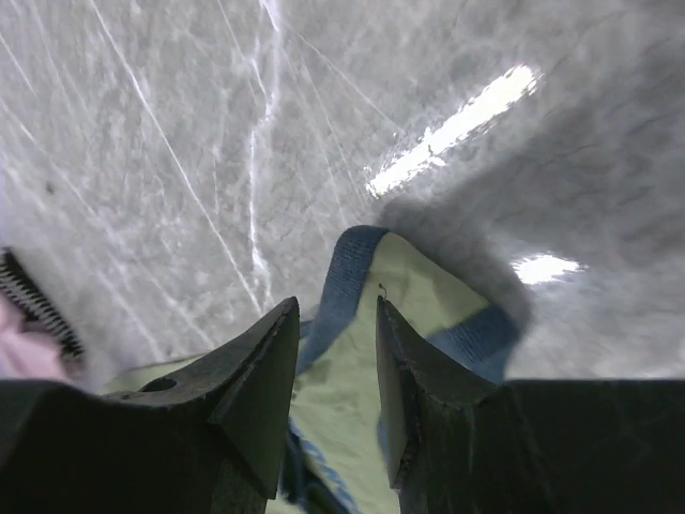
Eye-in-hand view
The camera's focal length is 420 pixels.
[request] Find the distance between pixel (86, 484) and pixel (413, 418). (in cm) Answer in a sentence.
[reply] The distance separating pixel (86, 484) and pixel (413, 418) is roughly 4.3 cm.
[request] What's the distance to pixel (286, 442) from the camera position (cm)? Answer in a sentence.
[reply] The camera is separated from pixel (286, 442) by 33.3 cm.
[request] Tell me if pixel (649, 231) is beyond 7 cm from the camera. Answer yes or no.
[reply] Yes.
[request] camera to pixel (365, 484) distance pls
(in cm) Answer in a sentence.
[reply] Pixel (365, 484) has a depth from the camera of 29.4 cm.
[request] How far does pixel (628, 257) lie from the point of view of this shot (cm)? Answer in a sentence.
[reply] The camera's distance to pixel (628, 257) comes out to 12.7 cm.
